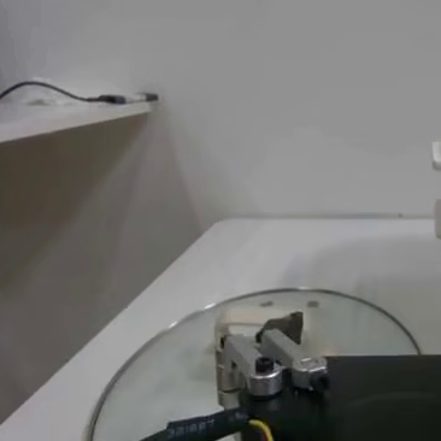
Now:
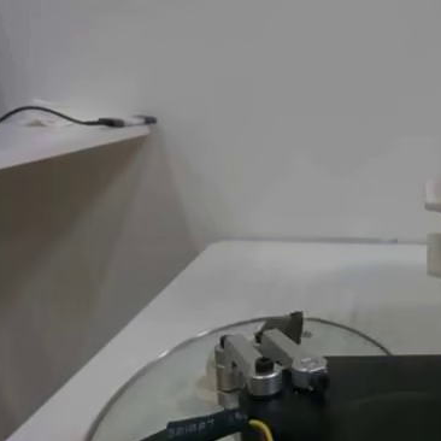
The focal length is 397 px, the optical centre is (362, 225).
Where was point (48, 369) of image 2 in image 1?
[60, 350]
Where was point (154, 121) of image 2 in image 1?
[156, 97]
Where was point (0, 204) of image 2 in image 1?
[6, 186]
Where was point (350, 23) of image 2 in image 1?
out of view
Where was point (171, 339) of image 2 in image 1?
[179, 311]
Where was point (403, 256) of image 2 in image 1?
[409, 230]
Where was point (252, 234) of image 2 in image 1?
[257, 211]
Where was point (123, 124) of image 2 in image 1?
[125, 101]
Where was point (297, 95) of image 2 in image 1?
[299, 68]
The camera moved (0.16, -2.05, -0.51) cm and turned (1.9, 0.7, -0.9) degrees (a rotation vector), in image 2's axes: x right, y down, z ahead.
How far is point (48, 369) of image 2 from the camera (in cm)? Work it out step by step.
Match in image 1: (60, 350)
Lens distortion: too large to triangulate
Estimated depth ~ 88.2 cm
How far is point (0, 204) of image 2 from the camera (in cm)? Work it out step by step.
Match in image 1: (6, 186)
Lens distortion: too large to triangulate
Estimated depth ~ 74.0 cm
